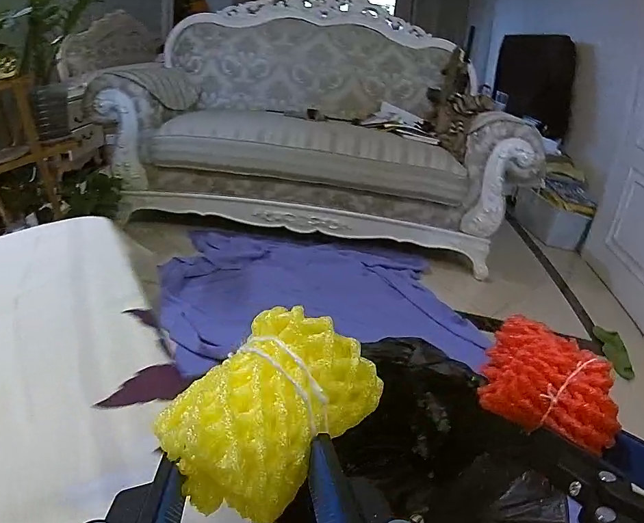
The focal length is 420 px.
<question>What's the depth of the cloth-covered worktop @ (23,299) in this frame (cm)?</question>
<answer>25</answer>
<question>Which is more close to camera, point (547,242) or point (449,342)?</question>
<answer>point (449,342)</answer>
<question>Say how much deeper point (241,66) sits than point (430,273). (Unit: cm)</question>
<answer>28</answer>
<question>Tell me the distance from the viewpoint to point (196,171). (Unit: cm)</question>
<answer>162</answer>
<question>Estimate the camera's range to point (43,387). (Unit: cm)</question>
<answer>18</answer>
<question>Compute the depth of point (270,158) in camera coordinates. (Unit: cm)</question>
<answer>157</answer>
